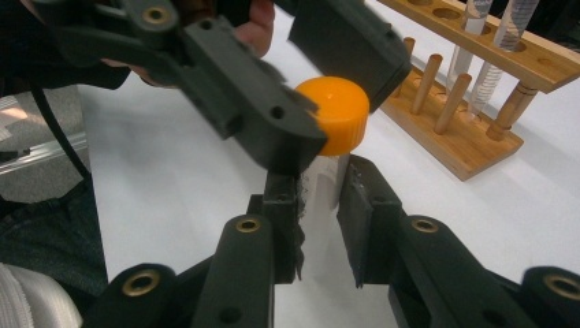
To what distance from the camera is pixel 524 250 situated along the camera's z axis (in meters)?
0.206

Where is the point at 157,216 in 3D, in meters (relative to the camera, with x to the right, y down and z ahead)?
(-0.101, 0.041, 0.229)

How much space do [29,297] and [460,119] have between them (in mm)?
373

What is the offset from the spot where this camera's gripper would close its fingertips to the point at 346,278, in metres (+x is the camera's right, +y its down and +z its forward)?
(0.029, 0.069, 0.084)

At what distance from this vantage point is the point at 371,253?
77 millimetres

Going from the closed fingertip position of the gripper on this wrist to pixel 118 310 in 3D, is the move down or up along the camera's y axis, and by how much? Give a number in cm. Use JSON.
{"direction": "down", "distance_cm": 1.8}

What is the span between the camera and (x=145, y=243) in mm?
215

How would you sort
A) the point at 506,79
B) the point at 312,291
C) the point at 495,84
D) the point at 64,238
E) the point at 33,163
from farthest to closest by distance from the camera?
the point at 33,163, the point at 506,79, the point at 64,238, the point at 495,84, the point at 312,291

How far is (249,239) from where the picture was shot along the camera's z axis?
0.207 feet

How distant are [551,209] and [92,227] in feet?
1.282

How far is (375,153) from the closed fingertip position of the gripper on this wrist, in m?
0.169

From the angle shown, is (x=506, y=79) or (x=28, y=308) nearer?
(x=28, y=308)

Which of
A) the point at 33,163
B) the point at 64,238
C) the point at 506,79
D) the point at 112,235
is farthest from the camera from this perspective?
the point at 33,163

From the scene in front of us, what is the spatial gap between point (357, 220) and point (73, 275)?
0.864 feet

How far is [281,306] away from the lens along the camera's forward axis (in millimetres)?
185

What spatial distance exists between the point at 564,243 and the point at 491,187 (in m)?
0.057

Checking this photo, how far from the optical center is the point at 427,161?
25.8cm

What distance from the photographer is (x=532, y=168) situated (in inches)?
9.93

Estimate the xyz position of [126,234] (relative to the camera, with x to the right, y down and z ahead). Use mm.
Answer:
(-121, 53, 220)

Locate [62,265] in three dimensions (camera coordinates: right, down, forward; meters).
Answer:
(-0.189, 0.085, 0.246)

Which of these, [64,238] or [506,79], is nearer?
[64,238]

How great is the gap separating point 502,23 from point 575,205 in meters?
0.150

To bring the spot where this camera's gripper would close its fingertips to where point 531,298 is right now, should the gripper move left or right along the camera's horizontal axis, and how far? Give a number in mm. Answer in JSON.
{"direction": "right", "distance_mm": 35}

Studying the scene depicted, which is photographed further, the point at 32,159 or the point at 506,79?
the point at 32,159

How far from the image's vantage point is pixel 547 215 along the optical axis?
223 mm

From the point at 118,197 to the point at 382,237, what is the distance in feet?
0.764

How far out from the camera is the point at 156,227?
8.78 inches
